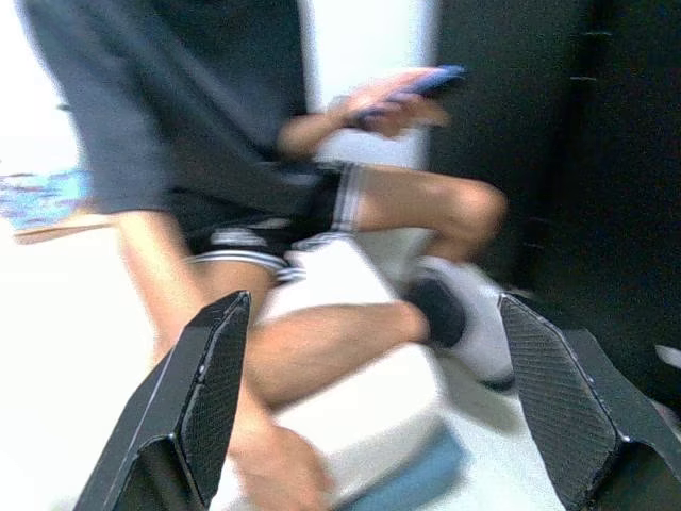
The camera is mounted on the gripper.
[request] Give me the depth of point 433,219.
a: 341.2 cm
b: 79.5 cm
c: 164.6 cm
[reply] b: 79.5 cm
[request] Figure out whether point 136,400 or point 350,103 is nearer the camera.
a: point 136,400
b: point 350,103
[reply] a: point 136,400
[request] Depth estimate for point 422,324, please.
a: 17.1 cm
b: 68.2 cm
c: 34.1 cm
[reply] b: 68.2 cm
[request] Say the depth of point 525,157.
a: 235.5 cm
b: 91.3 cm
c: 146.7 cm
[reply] b: 91.3 cm
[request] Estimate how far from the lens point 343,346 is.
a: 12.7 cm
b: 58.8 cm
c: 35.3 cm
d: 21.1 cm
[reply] b: 58.8 cm
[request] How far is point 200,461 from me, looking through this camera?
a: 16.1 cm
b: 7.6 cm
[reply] b: 7.6 cm
